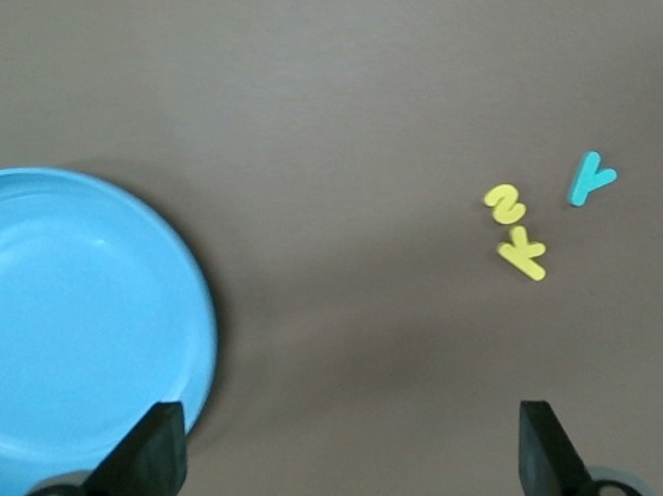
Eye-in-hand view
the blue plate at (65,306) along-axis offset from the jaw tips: 0.172 metres
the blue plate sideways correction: 0.184 metres to the left
